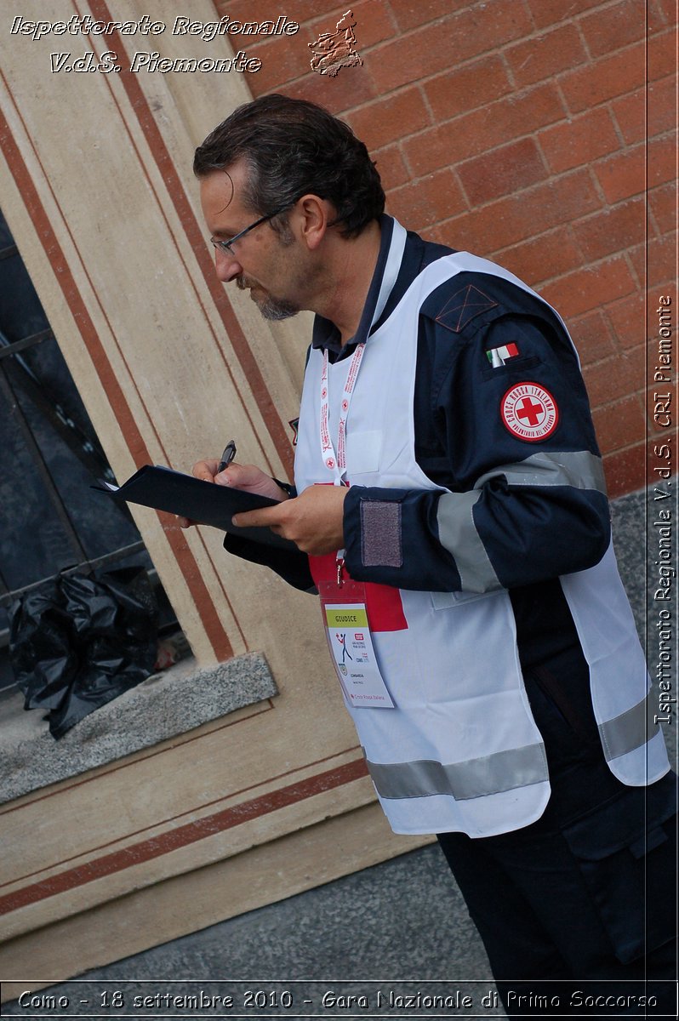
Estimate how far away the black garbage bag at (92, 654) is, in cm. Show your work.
Edge pixels: (64, 571), (64, 736)
Real span ≈ 26.0 cm
Span in pixels = 736 − 571 = 165 px
Focal length ≈ 2850 px
Depth = focal length × real span ÷ span in pixels = 2850 × 26.0 ÷ 165 = 449.1 cm
